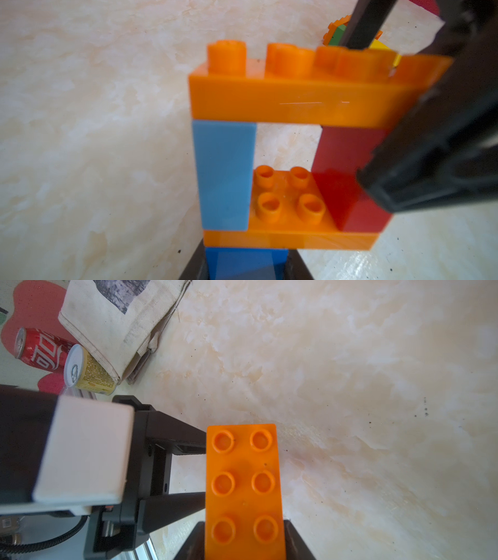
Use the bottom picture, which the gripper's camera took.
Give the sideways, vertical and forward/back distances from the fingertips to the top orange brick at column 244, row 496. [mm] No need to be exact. right 1, up 27 and back 4
